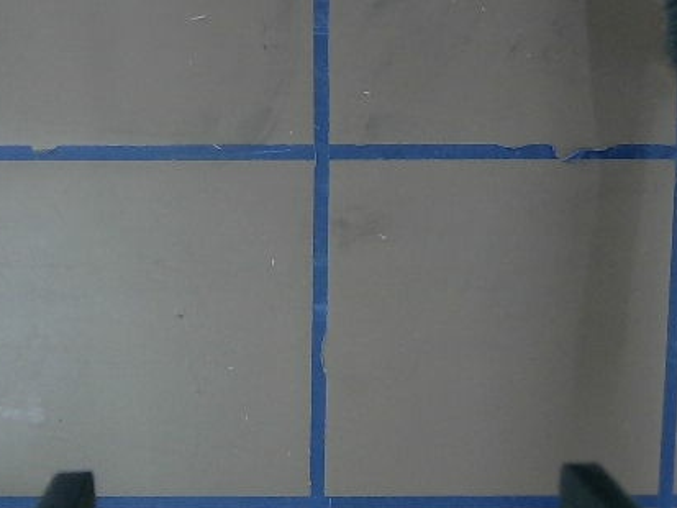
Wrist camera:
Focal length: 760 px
**Question:** Need depth of the point at <209, 433> from the camera. Report lengths in inches.
**Answer:** 20.3 in

**Question:** I want to know how far the point at <364, 115> is from the point at <125, 127>. Report lengths in inches.
**Answer:** 6.1 in

**Question:** How distant is the point at <425, 317> from the point at <536, 197>? Report lengths in inches.
**Answer:** 4.2 in

